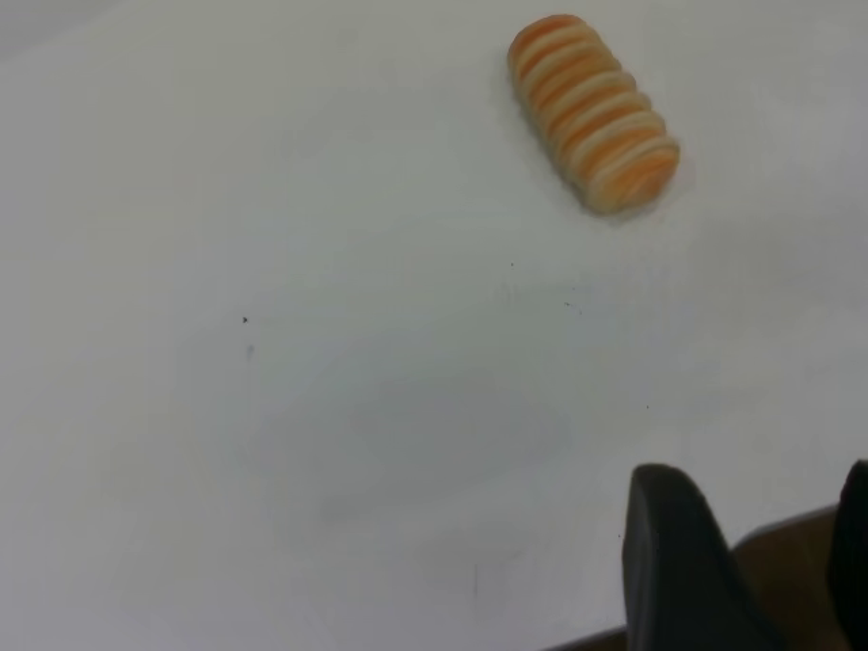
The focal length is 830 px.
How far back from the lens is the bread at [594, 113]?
approximately 48.5 cm
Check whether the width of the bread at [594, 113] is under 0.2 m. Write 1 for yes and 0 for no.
1
